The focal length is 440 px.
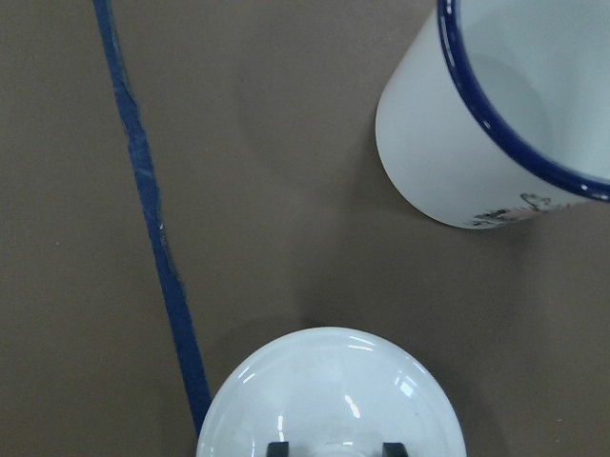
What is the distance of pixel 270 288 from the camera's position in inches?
8.30

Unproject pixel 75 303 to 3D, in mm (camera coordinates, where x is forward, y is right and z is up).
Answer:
(200, -104, -33)

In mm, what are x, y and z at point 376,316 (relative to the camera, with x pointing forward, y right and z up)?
(214, 35, -42)

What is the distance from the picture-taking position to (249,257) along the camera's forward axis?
0.212 metres

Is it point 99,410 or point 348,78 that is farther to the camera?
point 348,78

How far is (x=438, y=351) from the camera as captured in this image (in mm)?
215

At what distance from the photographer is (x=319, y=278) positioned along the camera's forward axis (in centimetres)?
21.4

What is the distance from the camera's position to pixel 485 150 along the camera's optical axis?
0.136 m

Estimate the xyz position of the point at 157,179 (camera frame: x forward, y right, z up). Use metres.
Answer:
(0.213, -0.071, 0.024)

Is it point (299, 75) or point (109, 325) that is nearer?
point (109, 325)

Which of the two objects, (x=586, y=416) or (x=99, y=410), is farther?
(x=586, y=416)

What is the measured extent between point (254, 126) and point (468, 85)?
119 millimetres

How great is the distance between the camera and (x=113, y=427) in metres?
0.194

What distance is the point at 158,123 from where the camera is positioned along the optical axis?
0.217 m

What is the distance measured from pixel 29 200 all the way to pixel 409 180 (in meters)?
0.176

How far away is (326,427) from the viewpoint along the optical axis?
0.180m

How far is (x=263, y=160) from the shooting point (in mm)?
220

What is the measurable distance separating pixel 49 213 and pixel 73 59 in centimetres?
7.7

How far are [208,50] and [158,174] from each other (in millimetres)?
69

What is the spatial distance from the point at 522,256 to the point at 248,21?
0.186 metres
